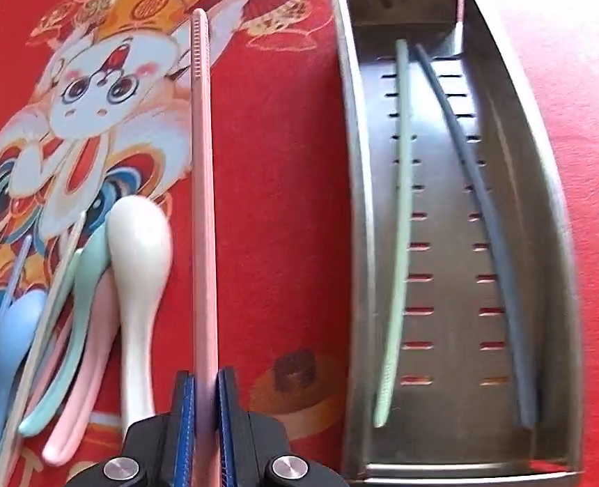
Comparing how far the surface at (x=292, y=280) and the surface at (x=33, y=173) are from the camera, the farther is the surface at (x=33, y=173).
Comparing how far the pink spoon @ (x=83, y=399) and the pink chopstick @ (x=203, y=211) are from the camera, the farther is the pink spoon.
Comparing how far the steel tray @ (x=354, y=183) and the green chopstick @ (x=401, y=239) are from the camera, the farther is the green chopstick.
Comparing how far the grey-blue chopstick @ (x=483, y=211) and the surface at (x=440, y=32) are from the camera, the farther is the surface at (x=440, y=32).
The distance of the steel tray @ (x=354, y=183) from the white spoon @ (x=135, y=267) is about 11.4 cm.
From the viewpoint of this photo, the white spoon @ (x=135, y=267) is 20.5 cm away.
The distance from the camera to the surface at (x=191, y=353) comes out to 20.7 cm.
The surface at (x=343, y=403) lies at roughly 18.7 cm from the camera.
